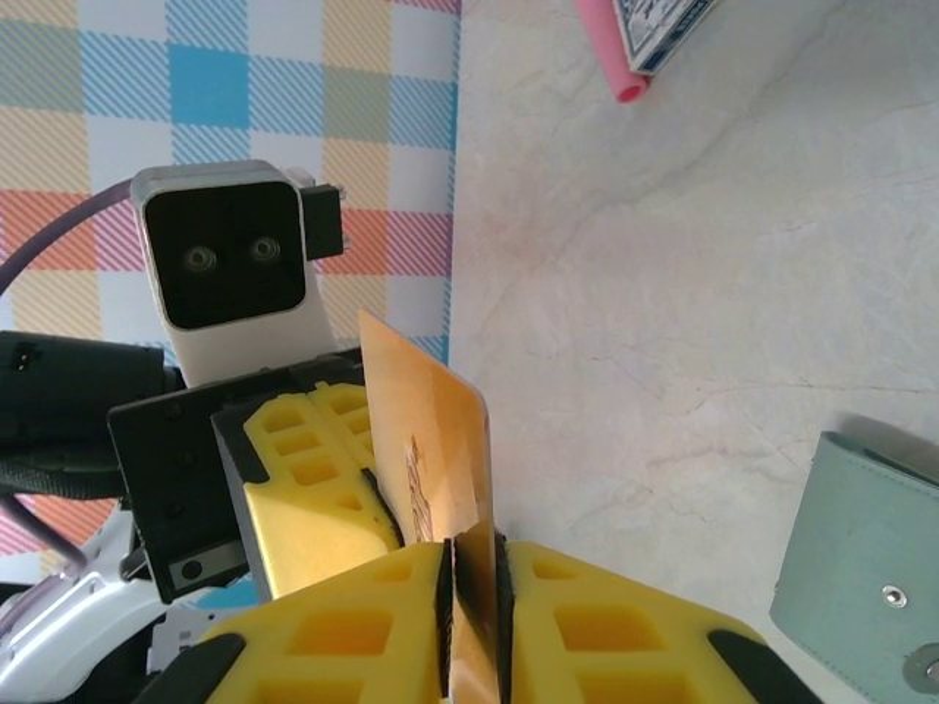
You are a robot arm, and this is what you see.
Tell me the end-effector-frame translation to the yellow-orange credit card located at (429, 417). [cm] left by 0.7, then up by 2.3, then forward by 0.9
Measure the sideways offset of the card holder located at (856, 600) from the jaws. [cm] right by 17.2
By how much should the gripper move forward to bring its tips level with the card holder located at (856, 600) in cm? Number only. 11.1
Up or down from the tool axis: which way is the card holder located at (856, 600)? down
